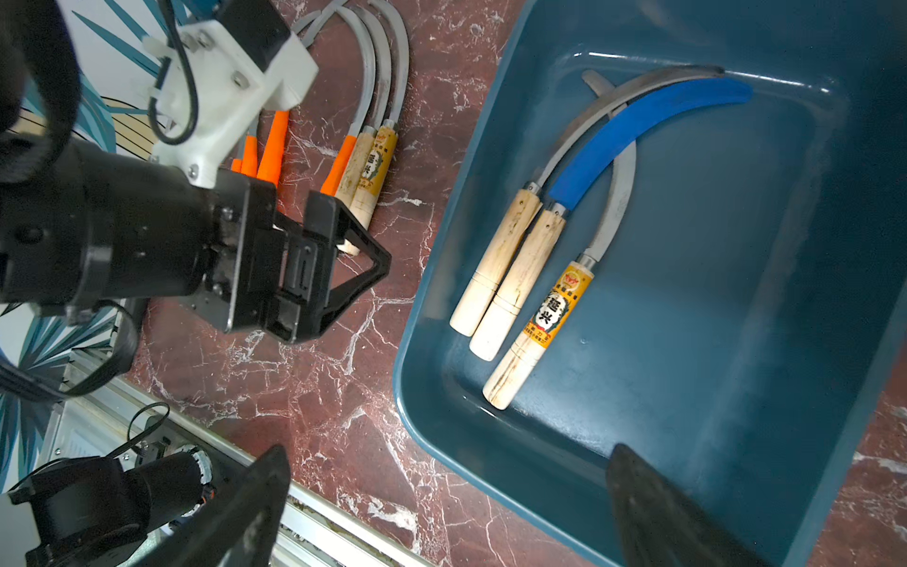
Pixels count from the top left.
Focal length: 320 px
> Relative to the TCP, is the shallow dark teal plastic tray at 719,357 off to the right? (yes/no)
yes
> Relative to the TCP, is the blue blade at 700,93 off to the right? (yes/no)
yes
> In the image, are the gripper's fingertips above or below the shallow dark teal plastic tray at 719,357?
below
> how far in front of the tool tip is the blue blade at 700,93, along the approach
22.0 centimeters
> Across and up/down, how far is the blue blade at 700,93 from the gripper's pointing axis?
right by 19.6 centimeters; up by 9.8 centimeters
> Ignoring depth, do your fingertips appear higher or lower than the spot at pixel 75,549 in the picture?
higher
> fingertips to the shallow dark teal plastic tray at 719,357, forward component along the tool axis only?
12.5 centimeters
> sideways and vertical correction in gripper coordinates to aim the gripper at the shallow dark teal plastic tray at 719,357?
right by 20.1 centimeters; down by 6.5 centimeters
